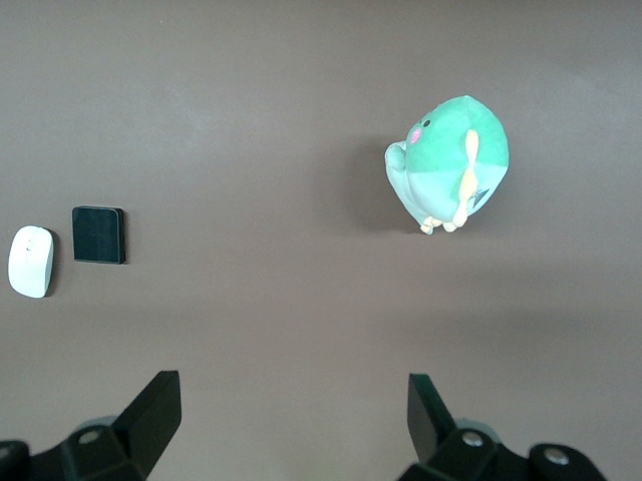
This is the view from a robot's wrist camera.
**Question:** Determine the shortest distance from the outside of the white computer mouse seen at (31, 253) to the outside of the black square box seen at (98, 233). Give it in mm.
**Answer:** 34mm

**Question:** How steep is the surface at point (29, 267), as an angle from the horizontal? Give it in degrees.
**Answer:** 5 deg

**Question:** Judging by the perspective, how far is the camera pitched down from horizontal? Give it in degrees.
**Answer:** 80 deg

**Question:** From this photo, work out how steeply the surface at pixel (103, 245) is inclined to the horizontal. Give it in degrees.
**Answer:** 1 deg

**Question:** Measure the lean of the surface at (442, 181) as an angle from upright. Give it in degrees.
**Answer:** 48 deg

